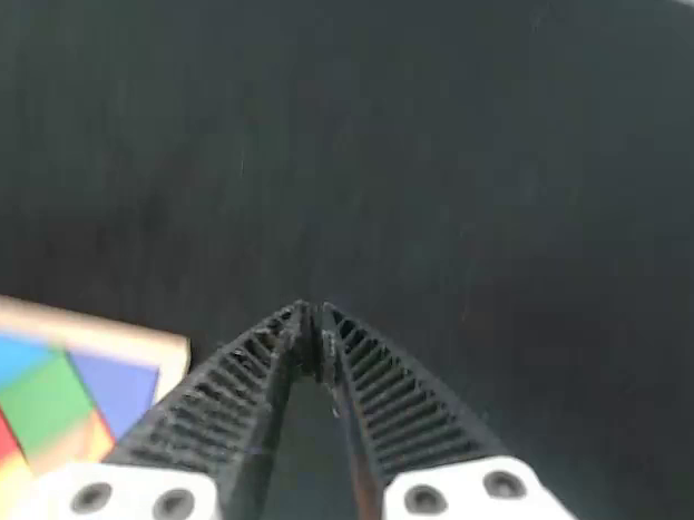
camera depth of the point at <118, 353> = 24.6 centimeters
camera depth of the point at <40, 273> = 25.3 centimeters
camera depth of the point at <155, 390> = 24.4 centimeters
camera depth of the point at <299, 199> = 27.8 centimeters
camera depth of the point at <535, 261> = 28.6 centimeters
